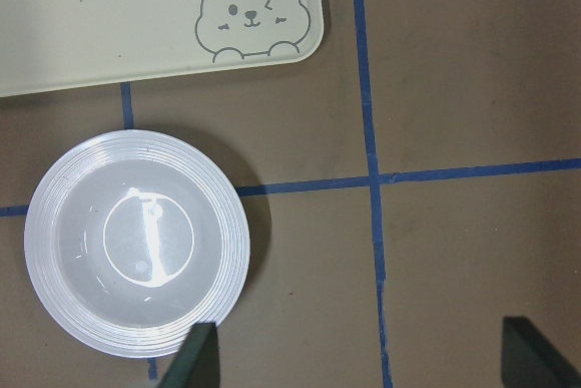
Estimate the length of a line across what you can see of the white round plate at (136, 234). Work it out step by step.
Physical span ≈ 22.3 cm
Edge pixels: (42, 302), (229, 182)
Span in the image = sqrt((229 - 42)^2 + (302 - 182)^2) = 222 px
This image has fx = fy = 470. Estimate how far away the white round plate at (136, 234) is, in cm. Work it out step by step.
Depth = focal length * physical span / span in the image = 470 * 22.3 / 222 = 47.2 cm
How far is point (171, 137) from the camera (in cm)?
44.9
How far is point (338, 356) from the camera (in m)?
0.488
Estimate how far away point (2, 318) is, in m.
0.502
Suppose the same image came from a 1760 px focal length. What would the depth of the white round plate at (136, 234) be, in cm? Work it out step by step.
Depth = focal length * physical span / span in the image = 1760 * 22.3 / 222 = 176.8 cm
